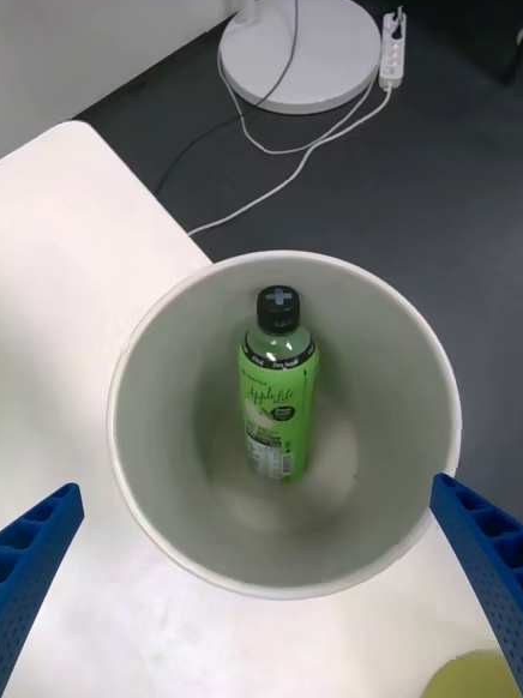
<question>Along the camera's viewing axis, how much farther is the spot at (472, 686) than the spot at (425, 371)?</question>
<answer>Around 6.7 centimeters, I think.</answer>
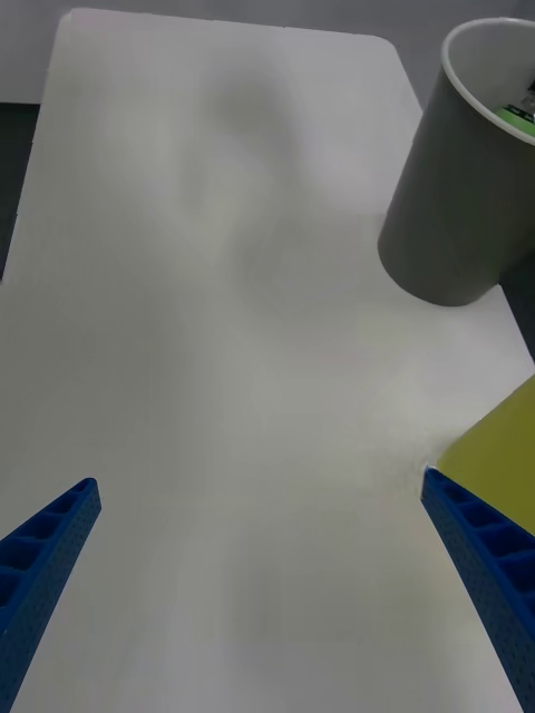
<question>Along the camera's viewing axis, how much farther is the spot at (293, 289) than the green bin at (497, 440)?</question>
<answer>Around 18.7 centimeters, I think.</answer>
